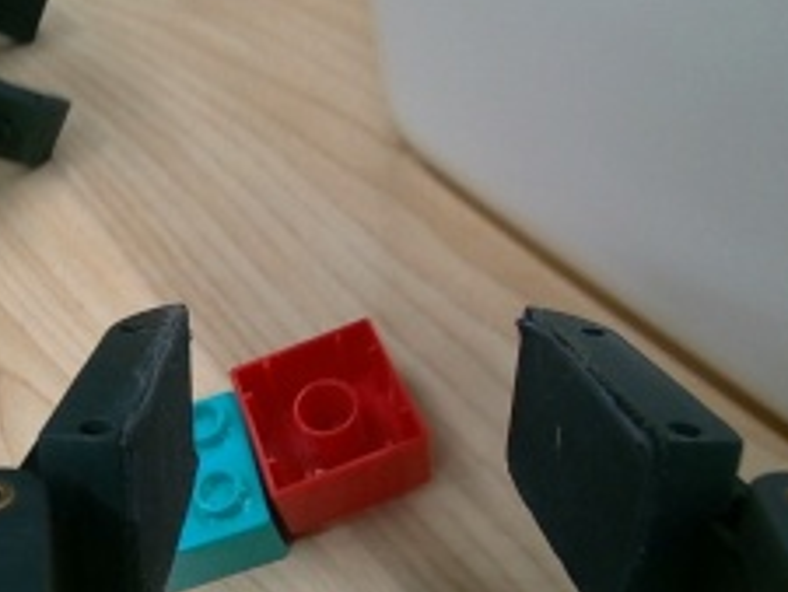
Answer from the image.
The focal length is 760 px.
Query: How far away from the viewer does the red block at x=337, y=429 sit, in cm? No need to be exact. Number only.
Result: 15
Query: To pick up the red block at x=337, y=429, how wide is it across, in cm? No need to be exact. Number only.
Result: 3
